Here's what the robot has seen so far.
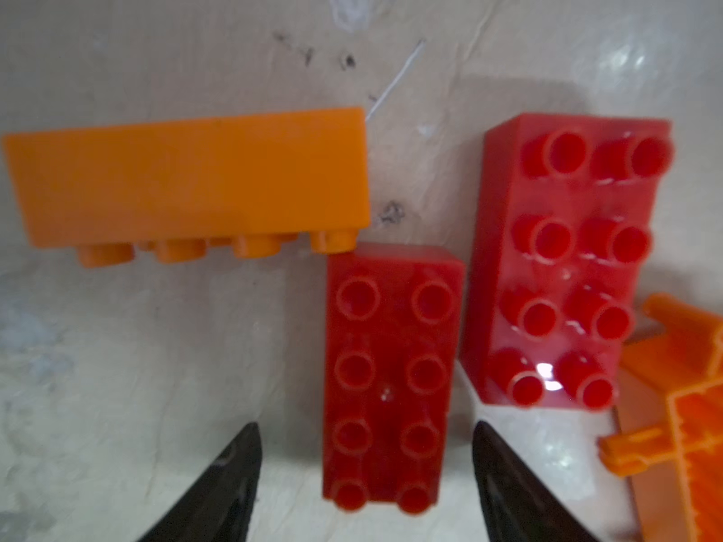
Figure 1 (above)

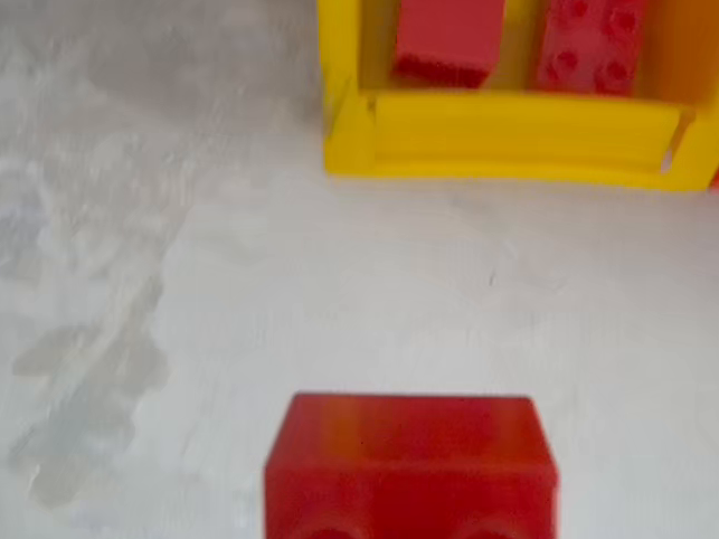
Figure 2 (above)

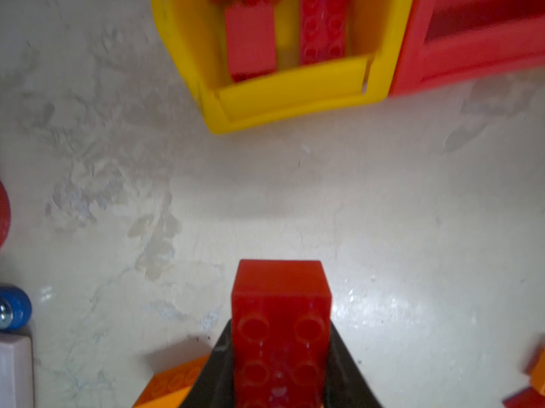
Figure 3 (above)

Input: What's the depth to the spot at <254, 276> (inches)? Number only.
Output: 3.2
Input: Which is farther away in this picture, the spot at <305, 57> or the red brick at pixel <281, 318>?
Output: spot at <305, 57>
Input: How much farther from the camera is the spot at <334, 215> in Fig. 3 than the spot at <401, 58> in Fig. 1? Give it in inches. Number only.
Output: 4.3
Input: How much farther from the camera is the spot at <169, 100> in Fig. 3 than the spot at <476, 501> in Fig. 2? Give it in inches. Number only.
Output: 4.2
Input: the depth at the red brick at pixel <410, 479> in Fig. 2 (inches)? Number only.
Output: 3.2
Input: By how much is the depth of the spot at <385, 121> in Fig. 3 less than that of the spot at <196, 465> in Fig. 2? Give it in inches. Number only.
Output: 3.1
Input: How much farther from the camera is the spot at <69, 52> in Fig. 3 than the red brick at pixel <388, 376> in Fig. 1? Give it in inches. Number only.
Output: 4.7
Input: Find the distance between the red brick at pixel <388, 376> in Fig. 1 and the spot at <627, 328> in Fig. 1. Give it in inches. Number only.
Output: 2.1
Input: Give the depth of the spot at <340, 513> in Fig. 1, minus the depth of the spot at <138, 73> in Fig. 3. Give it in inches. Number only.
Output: -3.1
